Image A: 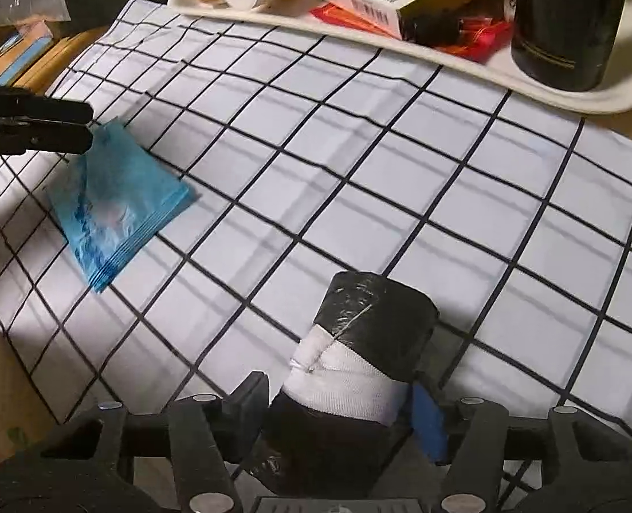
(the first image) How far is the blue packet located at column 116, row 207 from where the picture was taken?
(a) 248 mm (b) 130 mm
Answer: a
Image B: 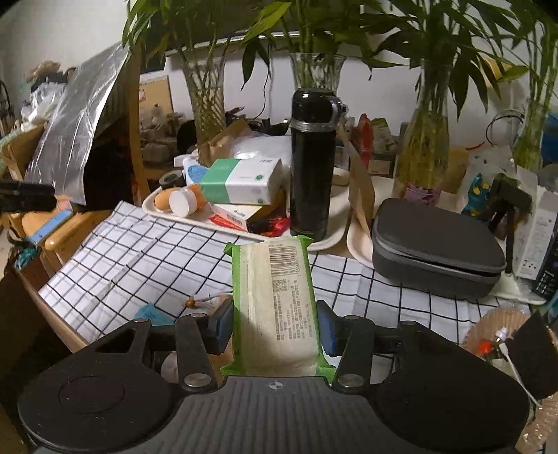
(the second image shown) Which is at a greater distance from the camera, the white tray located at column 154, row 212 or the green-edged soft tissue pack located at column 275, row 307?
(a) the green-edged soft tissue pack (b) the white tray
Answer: b
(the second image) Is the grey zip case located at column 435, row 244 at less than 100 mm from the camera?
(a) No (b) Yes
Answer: a
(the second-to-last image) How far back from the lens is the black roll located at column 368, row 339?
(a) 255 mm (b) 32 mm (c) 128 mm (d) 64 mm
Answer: c
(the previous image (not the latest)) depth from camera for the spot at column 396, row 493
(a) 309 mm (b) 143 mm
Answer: b
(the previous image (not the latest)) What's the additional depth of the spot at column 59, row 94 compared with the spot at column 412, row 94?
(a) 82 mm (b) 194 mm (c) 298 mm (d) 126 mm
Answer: d
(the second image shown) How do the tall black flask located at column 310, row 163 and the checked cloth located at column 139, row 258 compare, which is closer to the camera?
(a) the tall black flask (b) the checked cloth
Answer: a
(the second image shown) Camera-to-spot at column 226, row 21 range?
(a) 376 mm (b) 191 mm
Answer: a
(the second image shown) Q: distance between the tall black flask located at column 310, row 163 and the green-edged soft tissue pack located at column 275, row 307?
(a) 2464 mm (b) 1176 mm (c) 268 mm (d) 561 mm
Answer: c
